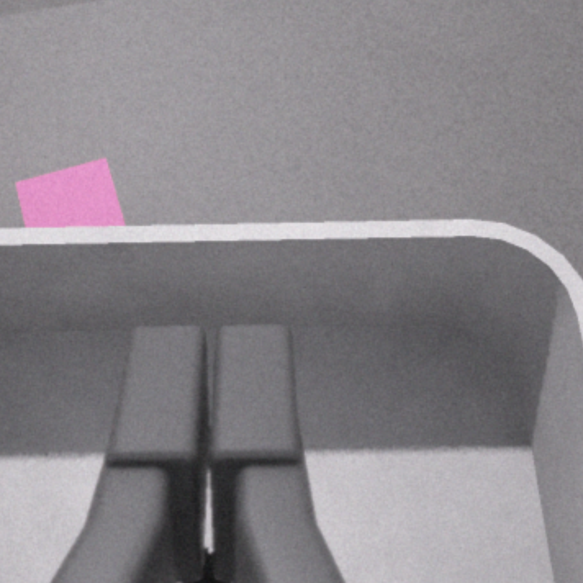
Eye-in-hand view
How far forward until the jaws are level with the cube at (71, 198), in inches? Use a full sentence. The remaining forward travel before the fingers are even with the cube at (71, 198) is 7.9 in.
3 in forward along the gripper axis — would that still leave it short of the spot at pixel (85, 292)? yes
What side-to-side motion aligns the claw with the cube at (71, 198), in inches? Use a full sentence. The side offset from the fingertips to the cube at (71, 198) works out to 2.3 in left.
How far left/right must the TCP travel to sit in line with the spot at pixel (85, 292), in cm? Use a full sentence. The horizontal offset in the image from the tool tip to the spot at pixel (85, 292) is 5.0 cm left.
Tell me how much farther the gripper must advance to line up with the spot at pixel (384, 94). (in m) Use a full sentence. Depth-wise, along the approach, the spot at pixel (384, 94) lies in front of the fingers by 0.275 m.
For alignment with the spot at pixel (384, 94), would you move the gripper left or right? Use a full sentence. In the photo, the spot at pixel (384, 94) is found to the right of the gripper.
